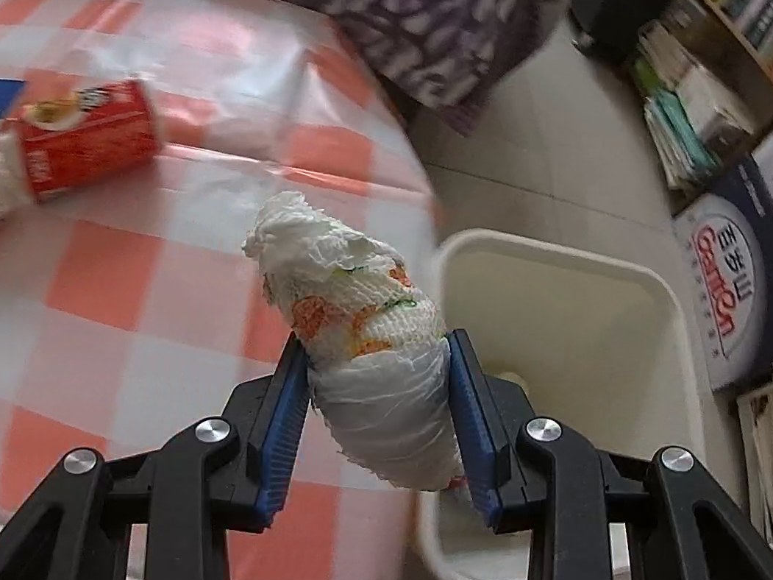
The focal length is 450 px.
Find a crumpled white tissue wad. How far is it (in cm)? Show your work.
Location: (366, 329)
Edge pixels: (310, 364), (437, 307)
Apparent span = √((437 − 310)² + (364 − 307)²) = 139 px
Actual span ≈ 3.4 cm
Distance from the camera = focal length × actual span / apparent span = 450 × 3.4 / 139 = 11.0 cm
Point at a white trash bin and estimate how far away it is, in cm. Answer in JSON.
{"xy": [668, 307], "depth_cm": 32.2}
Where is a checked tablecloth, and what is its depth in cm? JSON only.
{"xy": [109, 292], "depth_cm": 21.3}
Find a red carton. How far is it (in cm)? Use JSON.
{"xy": [94, 145], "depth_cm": 21.7}
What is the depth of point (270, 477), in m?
0.069
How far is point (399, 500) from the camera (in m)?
0.200
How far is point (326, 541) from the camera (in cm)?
17.9
